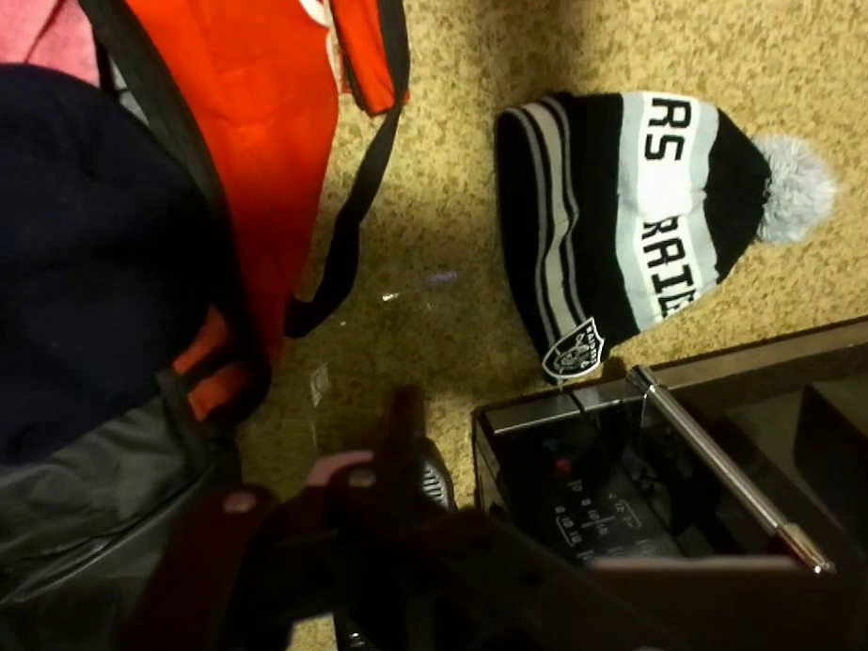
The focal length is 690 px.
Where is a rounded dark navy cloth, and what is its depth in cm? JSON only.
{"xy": [44, 213], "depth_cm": 29.7}
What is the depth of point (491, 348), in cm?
54.2
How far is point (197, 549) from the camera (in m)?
0.10
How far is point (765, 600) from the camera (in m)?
0.09
